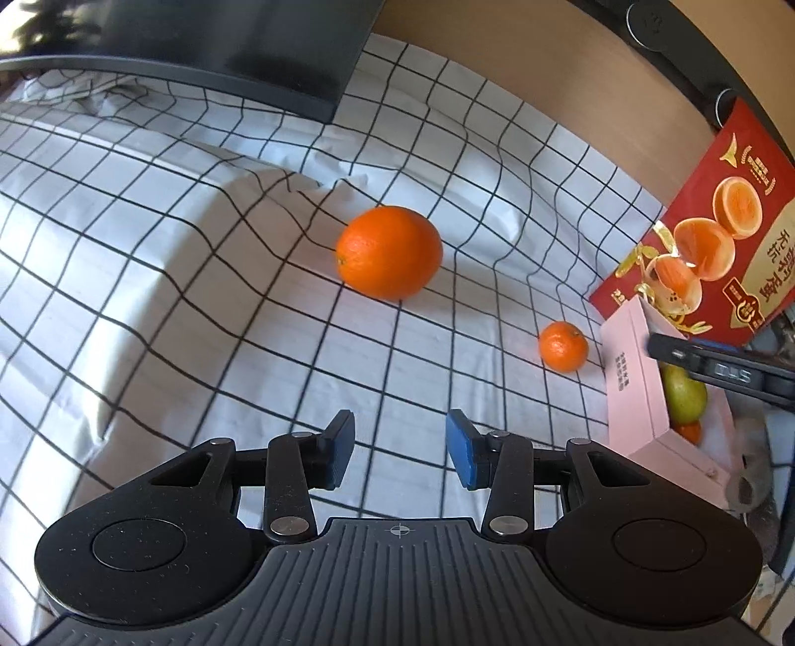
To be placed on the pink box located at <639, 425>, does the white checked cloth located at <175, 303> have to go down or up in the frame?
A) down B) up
A)
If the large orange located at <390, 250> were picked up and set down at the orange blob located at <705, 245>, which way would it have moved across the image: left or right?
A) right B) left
A)
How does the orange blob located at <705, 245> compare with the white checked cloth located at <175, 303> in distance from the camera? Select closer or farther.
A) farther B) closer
A)
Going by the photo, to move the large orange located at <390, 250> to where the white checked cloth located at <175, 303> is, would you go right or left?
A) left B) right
A)
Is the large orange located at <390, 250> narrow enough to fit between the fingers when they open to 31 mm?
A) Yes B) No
B)
